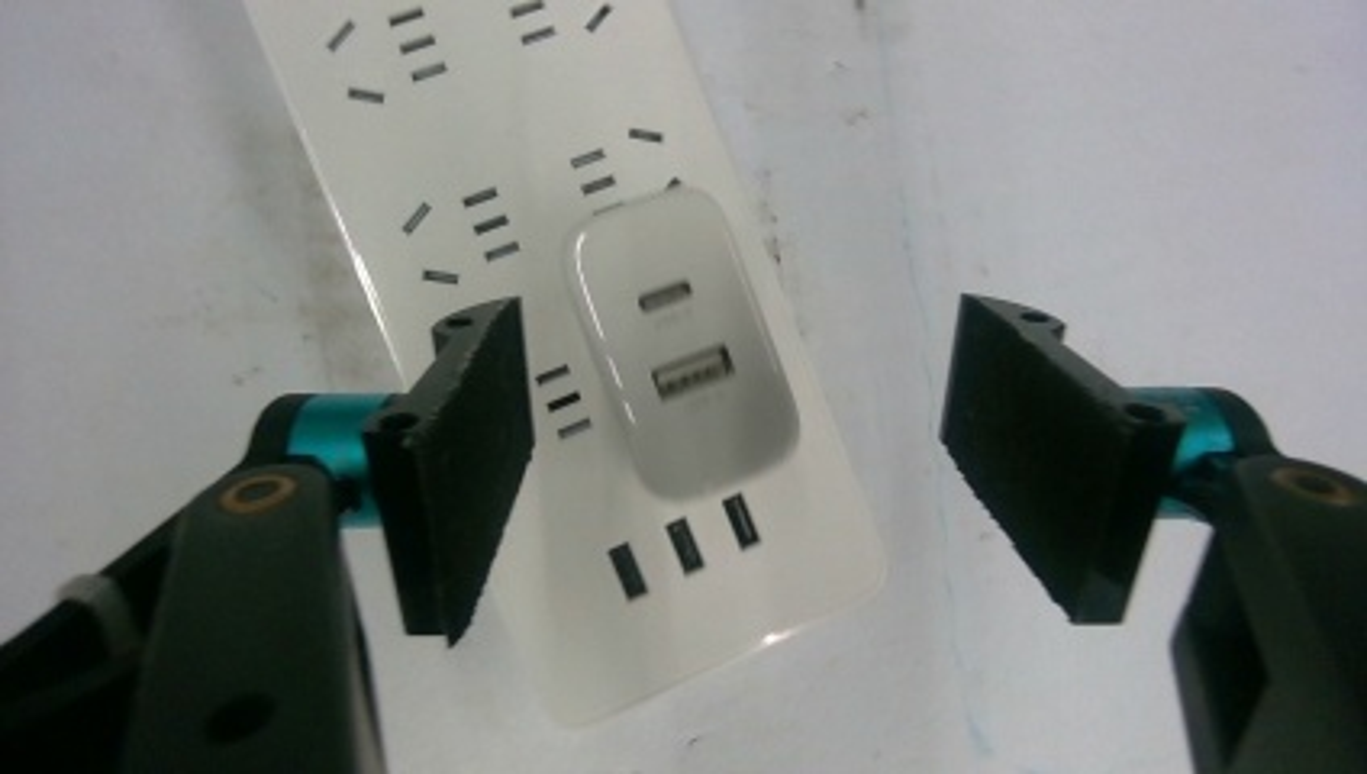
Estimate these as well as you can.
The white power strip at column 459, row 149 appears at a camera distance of 6 inches.
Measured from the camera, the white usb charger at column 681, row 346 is 6 inches away.
